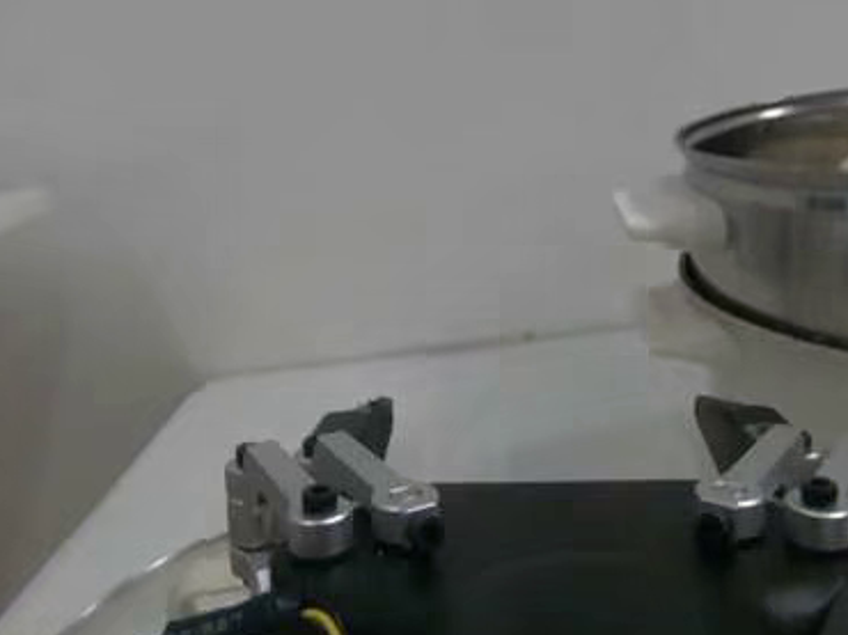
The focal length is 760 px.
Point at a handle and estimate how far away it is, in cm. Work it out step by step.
Location: (670, 216)
Edges: (619, 214), (723, 214)
Apparent size = 723 - 619 = 104 px
Actual size ≈ 5.0 cm
Distance = focal length * actual size / apparent size = 760 * 5.0 / 104 = 36.5 cm
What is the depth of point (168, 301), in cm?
71.3
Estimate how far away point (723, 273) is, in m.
0.35
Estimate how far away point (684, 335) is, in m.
0.37
